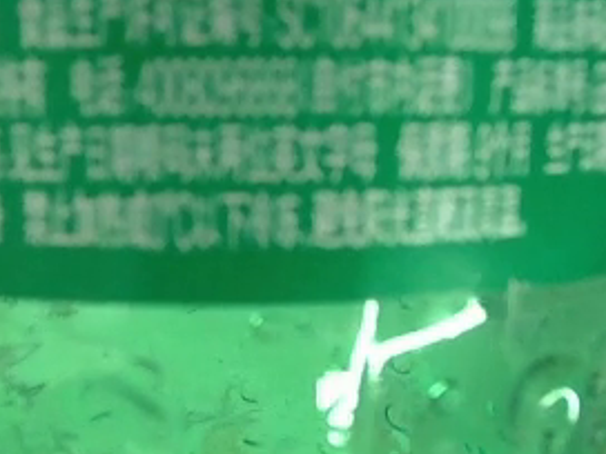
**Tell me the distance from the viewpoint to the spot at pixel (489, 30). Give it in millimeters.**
Approx. 57 mm.

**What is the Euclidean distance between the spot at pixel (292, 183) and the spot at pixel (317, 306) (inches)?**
Approx. 0.3 in.

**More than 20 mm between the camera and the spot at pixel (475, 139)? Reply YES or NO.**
YES.

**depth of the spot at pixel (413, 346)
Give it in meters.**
Approx. 0.058 m.

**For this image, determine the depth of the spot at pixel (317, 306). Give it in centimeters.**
Approx. 5.6 cm.

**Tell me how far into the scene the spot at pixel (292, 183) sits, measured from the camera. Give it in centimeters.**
Approx. 5.4 cm.

